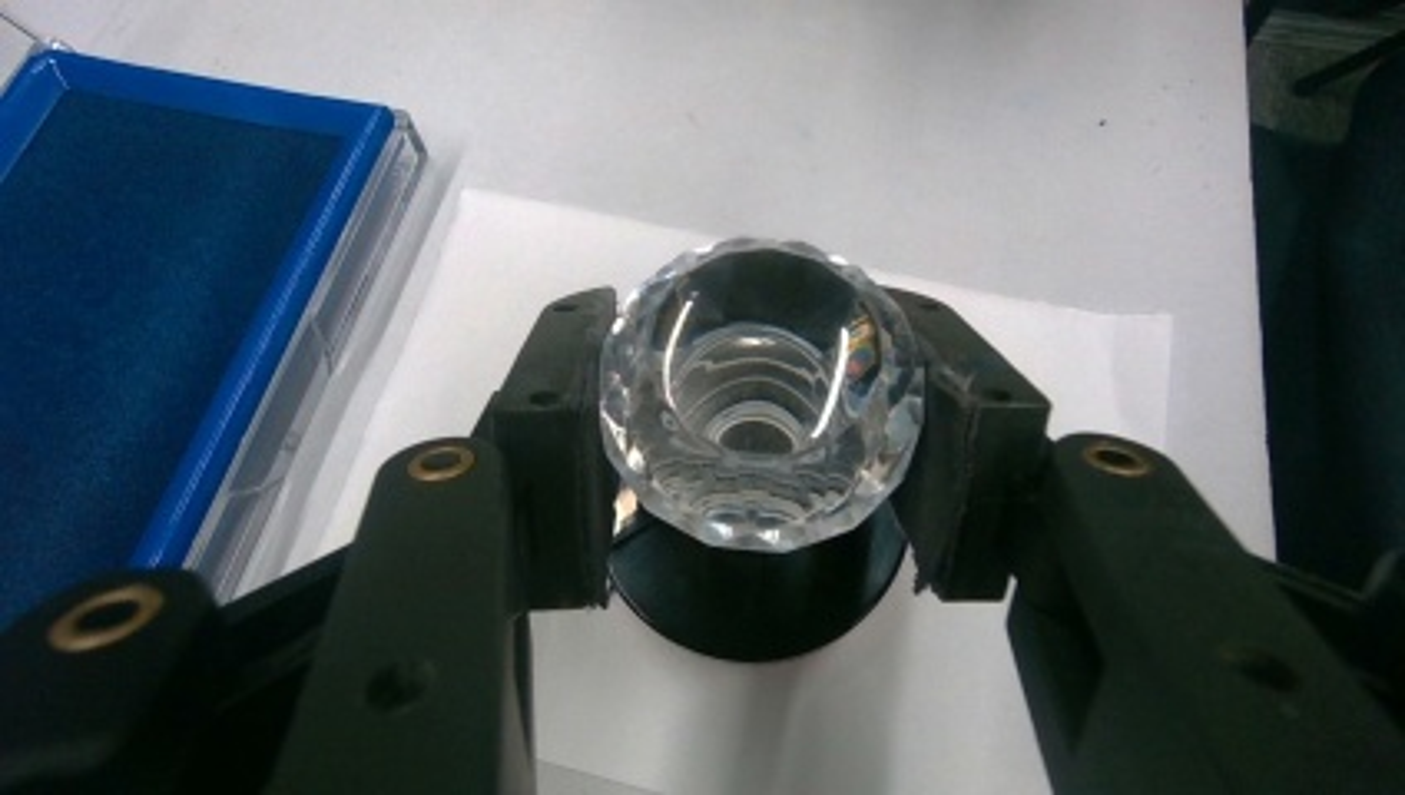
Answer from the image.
Planning a pinch grasp: is the round crystal knob narrower than the 2 centimeters finger gap? Reply YES or NO.
NO

